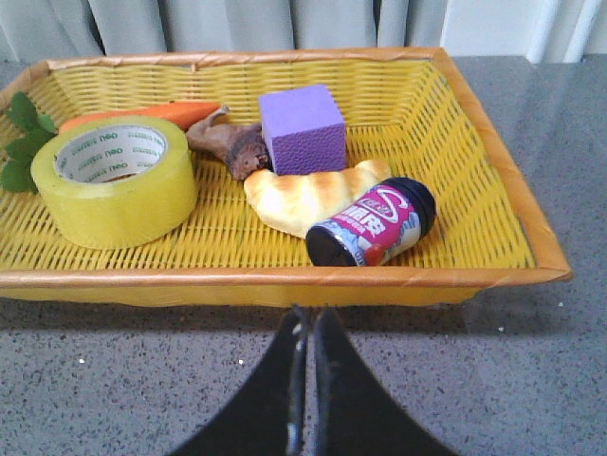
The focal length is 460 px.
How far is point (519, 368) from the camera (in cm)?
27.7
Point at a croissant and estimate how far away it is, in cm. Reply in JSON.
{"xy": [289, 203], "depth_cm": 32.9}
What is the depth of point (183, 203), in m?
0.36
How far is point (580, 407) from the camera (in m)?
0.26
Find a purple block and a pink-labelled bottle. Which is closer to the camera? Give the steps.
Purple block: pixel (302, 119), depth ≈ 36.2 cm
Pink-labelled bottle: pixel (393, 216), depth ≈ 29.2 cm
Comparison: 29.2 < 36.2
Answer: pink-labelled bottle
